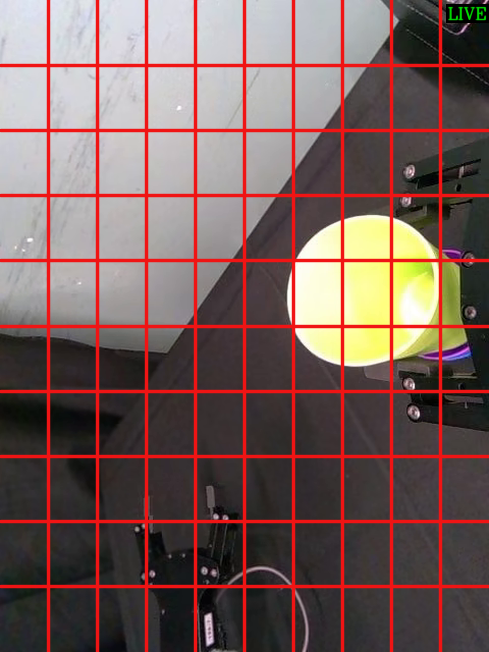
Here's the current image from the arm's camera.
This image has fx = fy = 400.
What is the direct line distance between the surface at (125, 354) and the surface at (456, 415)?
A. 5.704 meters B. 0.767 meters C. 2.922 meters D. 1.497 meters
B
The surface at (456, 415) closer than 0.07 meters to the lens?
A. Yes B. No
B
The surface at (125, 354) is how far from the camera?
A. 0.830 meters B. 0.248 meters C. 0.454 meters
A
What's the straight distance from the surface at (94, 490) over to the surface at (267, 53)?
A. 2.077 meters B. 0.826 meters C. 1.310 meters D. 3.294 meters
B
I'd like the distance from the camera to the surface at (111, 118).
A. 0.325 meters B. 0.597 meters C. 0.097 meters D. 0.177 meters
B
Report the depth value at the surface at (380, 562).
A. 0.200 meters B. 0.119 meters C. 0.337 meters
C
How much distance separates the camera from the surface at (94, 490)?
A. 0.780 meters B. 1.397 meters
A
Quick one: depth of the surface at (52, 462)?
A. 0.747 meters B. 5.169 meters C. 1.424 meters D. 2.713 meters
A
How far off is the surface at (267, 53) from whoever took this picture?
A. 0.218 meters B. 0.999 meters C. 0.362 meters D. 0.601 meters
D
